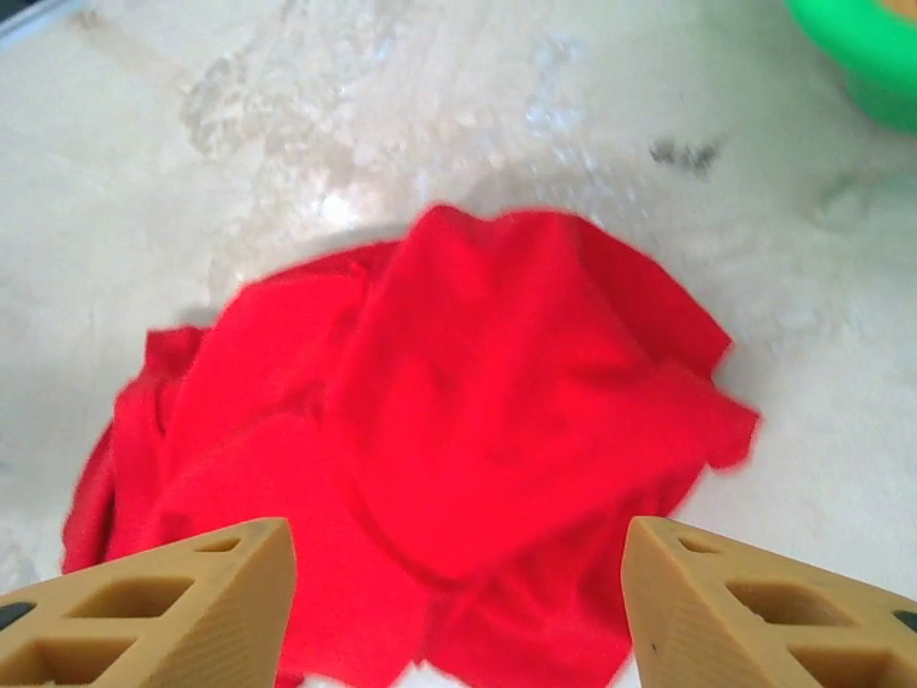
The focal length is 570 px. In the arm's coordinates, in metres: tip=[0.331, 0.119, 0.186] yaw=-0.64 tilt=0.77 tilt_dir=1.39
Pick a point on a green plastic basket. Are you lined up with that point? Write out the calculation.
Green plastic basket: at (870, 39)
Spot straight below the gripper: (585, 502)
Offset right in the picture: about 0.088 m
Offset up in the picture: about 0.124 m
Picture right, in the arm's axes = (cos(yaw), sin(yaw)) = (cos(-0.64), sin(-0.64)) = (0.802, -0.597)
Picture up, in the arm's axes = (-sin(yaw), cos(yaw)) = (0.597, 0.802)
Move = offset right * picture right + offset up * picture up = 0.088 * (0.802, -0.597) + 0.124 * (0.597, 0.802) = (0.145, 0.047) m
Target = tip + move = (0.331, 0.119) + (0.145, 0.047) = (0.476, 0.166) m
Length of the move = sqrt(0.145^2 + 0.047^2) = 0.152 m
Lined up (within 0.02 m)? 0.152 >= 0.02, so no
